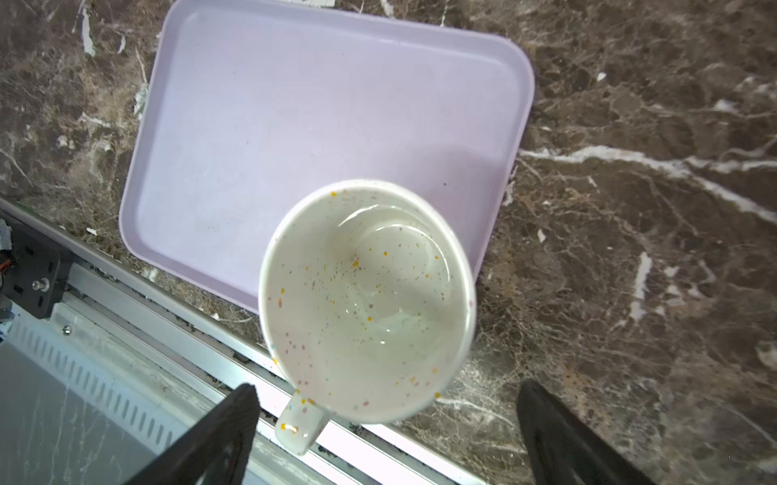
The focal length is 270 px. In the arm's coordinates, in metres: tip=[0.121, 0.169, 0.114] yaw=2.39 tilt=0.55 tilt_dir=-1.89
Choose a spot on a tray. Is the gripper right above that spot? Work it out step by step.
Tray: pixel (298, 98)
Spot straight below the gripper: (417, 324)
Offset right in the picture ≈ -0.095 m
Offset up in the picture ≈ 0.163 m
Picture right, in the arm's axes = (cos(yaw), sin(yaw)) = (cos(2.39), sin(2.39)) = (-0.731, 0.683)
Picture up, in the arm's axes = (-sin(yaw), cos(yaw)) = (-0.683, -0.731)
Move = offset right · picture right + offset up · picture up = -0.095 · (-0.731, 0.683) + 0.163 · (-0.683, -0.731) = (-0.042, -0.184) m
Target = tip + move = (0.121, 0.169) + (-0.042, -0.184) = (0.079, -0.015) m
Distance to move = √((-0.042)² + (-0.184)²) = 0.189 m
Lined up (within 0.02 m)? 0.189 ≥ 0.02, so no
